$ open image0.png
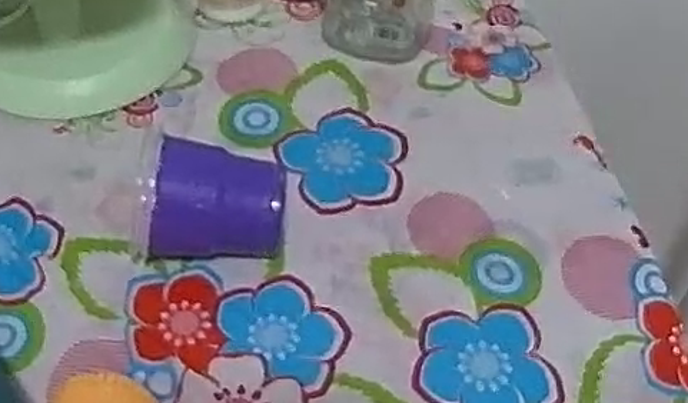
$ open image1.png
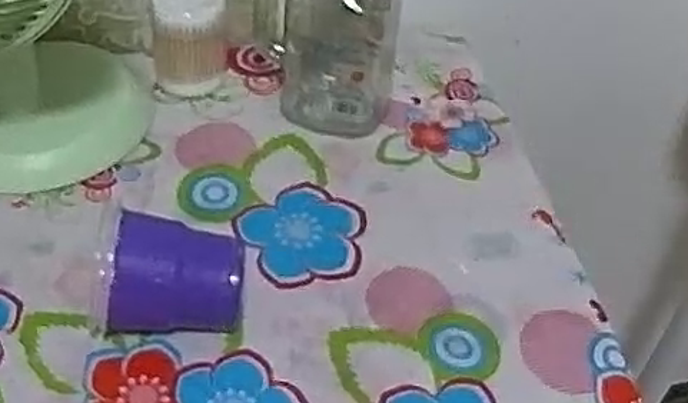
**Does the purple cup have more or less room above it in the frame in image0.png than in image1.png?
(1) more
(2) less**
2

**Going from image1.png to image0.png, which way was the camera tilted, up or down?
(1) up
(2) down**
2

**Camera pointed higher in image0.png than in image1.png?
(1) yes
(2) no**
2

